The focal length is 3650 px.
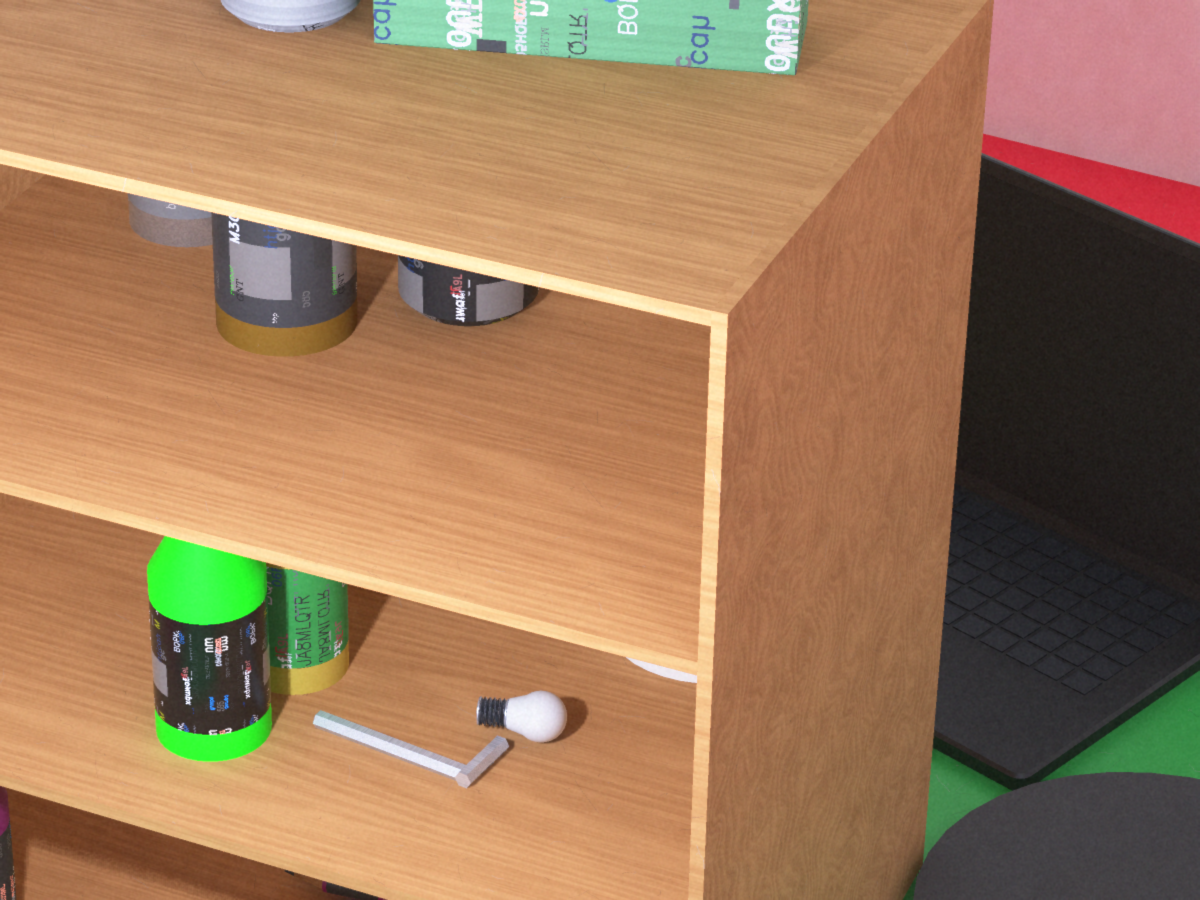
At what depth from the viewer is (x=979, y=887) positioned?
1841 mm

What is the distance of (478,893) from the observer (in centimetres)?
158.1

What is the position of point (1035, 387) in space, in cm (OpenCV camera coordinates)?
(25.4, -3.6, 212.5)

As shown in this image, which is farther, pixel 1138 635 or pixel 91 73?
pixel 1138 635

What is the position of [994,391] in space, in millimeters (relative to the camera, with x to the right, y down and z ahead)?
(232, -34, 2143)

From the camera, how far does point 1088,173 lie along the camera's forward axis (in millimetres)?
4353

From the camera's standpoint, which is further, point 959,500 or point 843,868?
point 959,500

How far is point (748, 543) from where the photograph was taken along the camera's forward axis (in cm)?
145.7

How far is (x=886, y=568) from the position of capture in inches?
65.71

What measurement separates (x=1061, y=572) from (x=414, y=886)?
618 mm

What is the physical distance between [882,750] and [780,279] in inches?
15.35

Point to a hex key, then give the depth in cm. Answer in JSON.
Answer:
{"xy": [412, 751], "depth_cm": 165.6}

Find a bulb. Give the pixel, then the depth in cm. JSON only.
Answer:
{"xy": [525, 715], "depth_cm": 166.3}

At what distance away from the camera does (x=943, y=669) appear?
2001 millimetres

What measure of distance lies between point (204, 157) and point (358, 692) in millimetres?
336

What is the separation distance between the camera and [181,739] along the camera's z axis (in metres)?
1.656

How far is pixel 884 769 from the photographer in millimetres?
1752

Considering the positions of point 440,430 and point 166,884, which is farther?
point 166,884

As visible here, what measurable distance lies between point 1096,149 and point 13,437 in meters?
2.934
